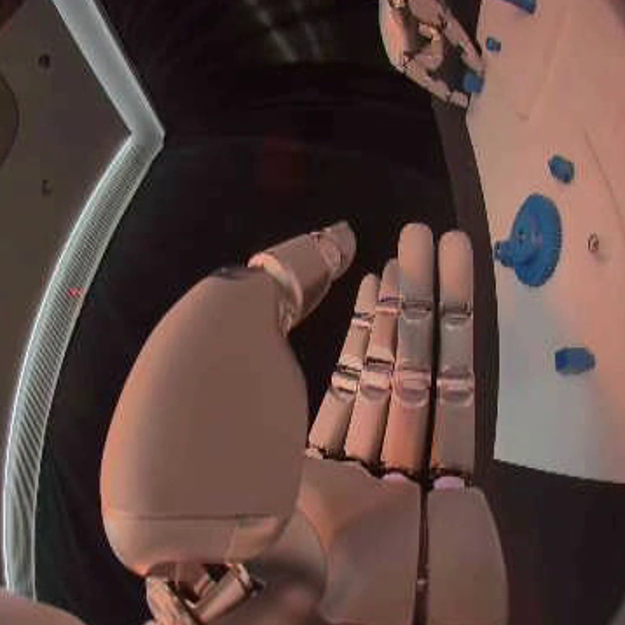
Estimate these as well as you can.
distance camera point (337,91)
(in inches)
approximately 36.5 inches
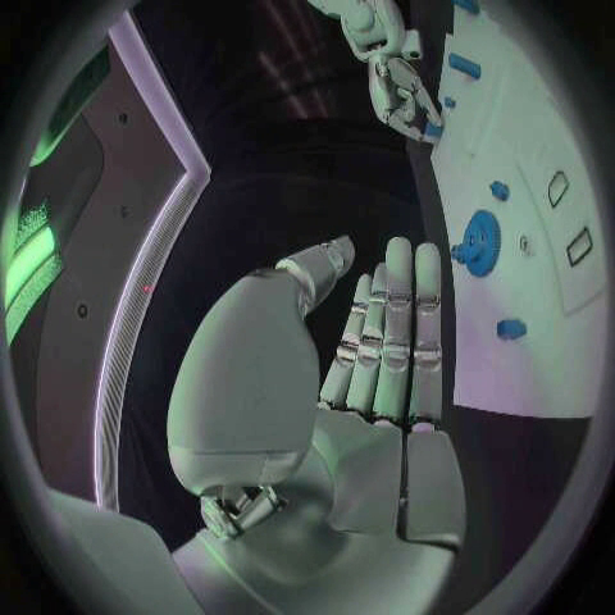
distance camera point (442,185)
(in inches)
approximately 9.4 inches
